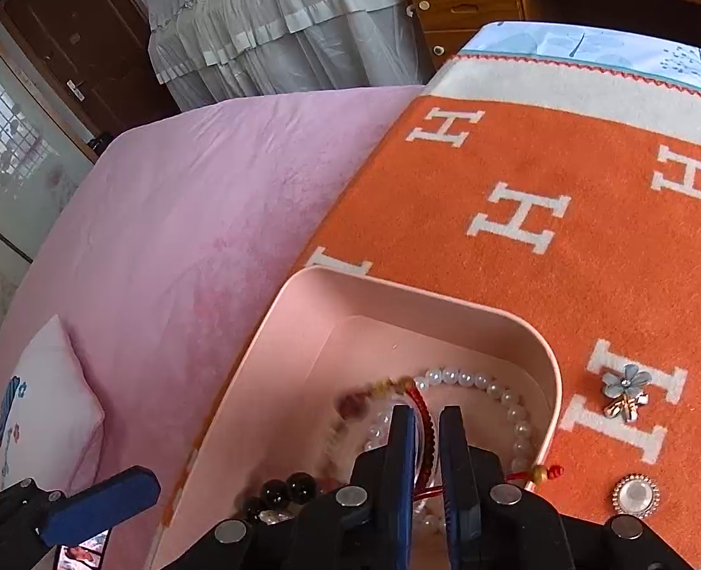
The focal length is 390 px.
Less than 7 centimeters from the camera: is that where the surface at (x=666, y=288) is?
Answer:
Nope.
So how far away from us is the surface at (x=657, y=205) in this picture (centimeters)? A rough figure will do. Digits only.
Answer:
16
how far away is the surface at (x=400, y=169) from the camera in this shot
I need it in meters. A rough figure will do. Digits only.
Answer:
0.26
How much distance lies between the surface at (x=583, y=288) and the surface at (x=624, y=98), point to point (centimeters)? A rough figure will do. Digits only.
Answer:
18
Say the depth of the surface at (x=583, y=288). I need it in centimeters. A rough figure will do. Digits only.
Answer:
16
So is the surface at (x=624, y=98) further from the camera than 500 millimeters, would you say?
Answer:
Nope.
